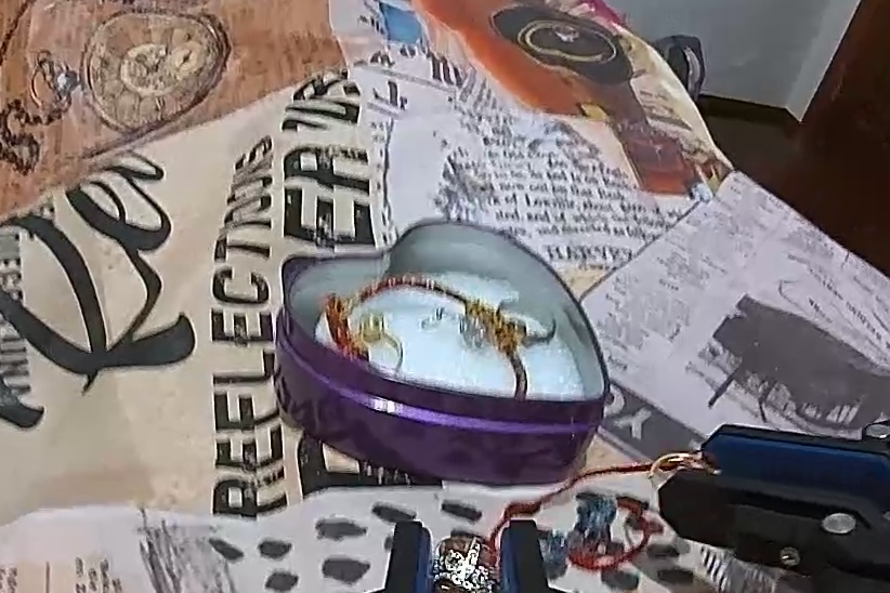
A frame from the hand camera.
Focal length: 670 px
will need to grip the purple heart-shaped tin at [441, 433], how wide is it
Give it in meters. approx. 0.098 m
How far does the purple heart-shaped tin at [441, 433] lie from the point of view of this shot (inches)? approx. 7.2 in
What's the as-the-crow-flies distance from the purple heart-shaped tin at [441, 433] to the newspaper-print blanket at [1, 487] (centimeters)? approx. 14.0 cm
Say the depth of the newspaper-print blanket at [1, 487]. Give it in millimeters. approx. 168 mm
